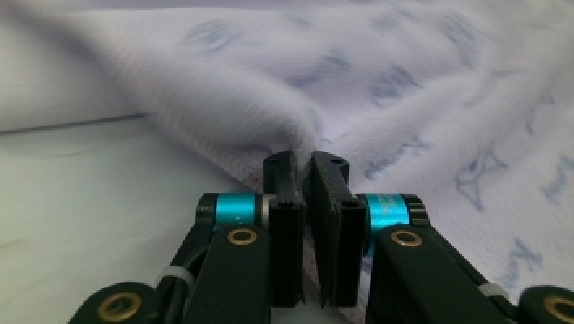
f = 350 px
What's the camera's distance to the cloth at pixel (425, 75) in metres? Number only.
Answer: 0.173
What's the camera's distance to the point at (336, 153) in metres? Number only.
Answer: 0.119
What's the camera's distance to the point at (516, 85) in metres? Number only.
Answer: 0.184
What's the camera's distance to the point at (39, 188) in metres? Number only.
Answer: 0.108
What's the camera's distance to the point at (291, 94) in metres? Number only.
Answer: 0.125
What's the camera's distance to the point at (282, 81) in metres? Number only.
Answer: 0.135
